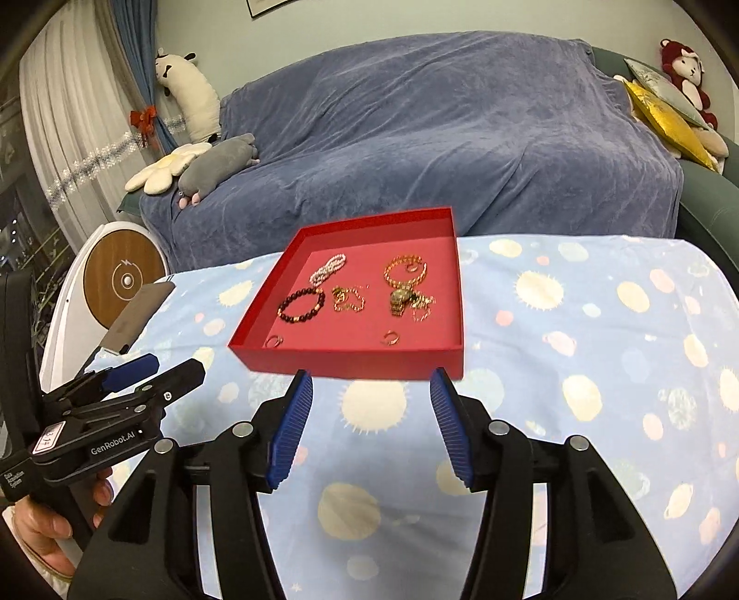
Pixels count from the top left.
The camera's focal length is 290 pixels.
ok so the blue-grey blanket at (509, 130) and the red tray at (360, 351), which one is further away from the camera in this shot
blue-grey blanket
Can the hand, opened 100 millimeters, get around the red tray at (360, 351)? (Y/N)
N.
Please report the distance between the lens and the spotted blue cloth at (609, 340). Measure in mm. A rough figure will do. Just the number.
215
